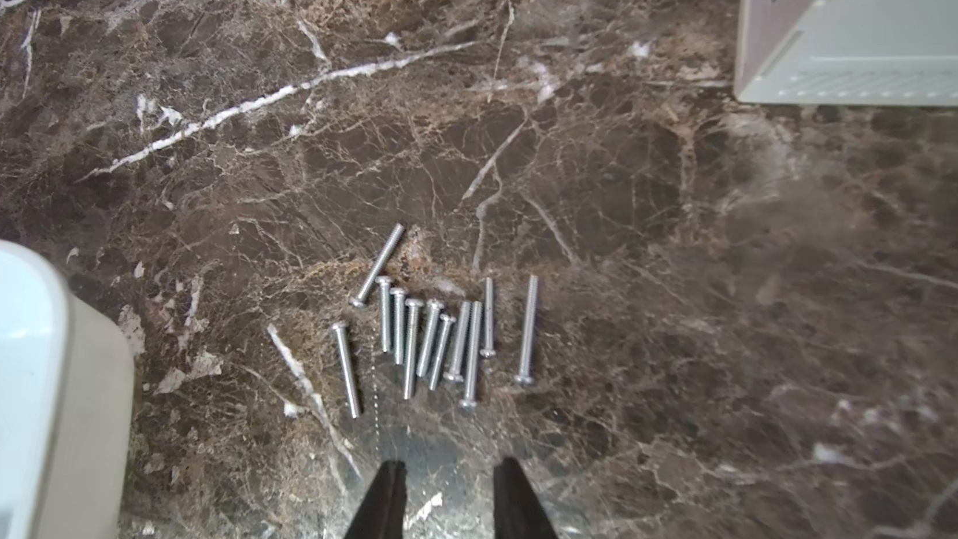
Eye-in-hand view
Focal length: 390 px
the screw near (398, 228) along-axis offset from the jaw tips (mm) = 116
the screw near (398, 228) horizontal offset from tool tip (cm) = 2 to the left
